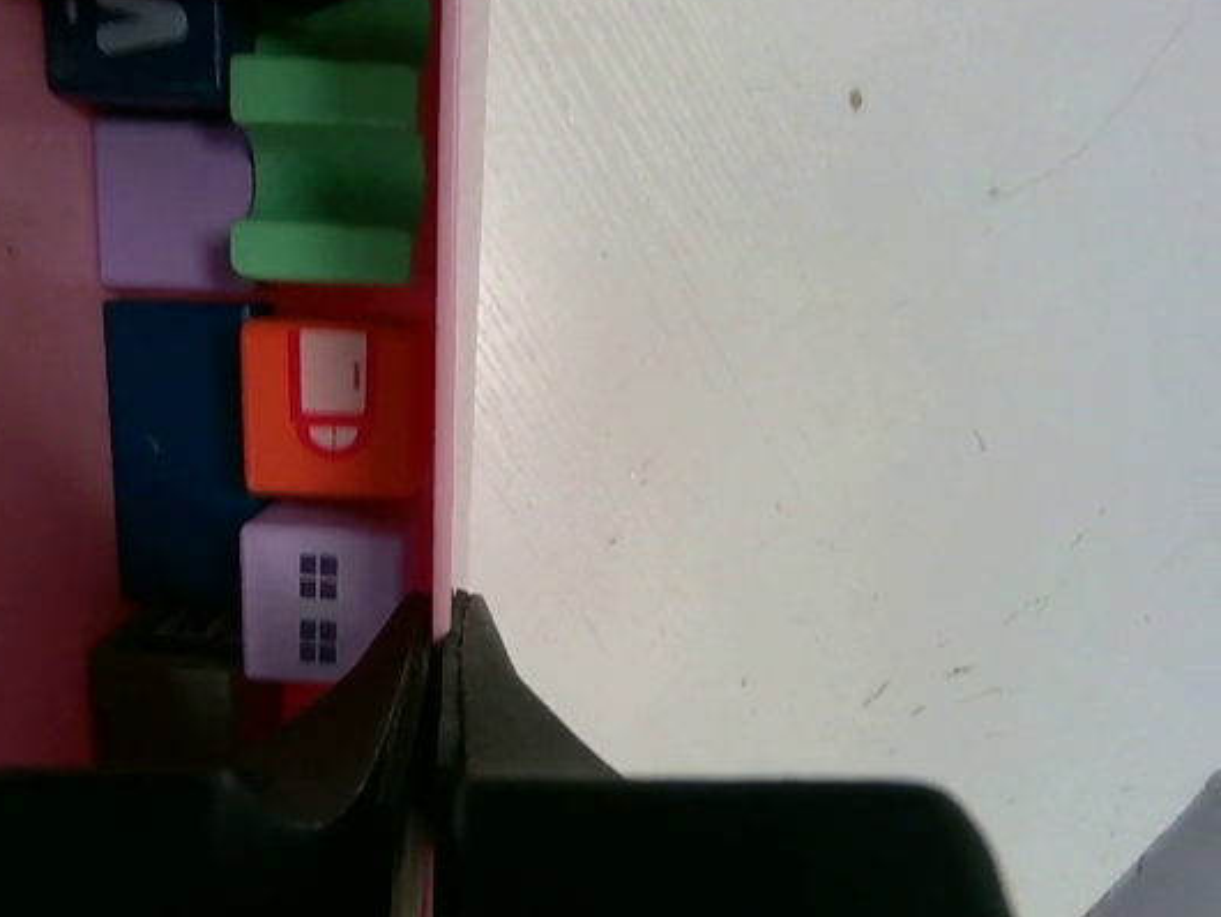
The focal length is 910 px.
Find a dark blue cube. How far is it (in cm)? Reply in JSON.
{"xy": [139, 40], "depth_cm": 14.0}
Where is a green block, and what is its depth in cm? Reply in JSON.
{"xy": [270, 247], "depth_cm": 14.7}
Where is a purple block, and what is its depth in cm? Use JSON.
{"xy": [173, 178], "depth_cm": 15.6}
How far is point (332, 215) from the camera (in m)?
0.150
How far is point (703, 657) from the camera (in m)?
0.340
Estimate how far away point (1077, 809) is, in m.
0.420
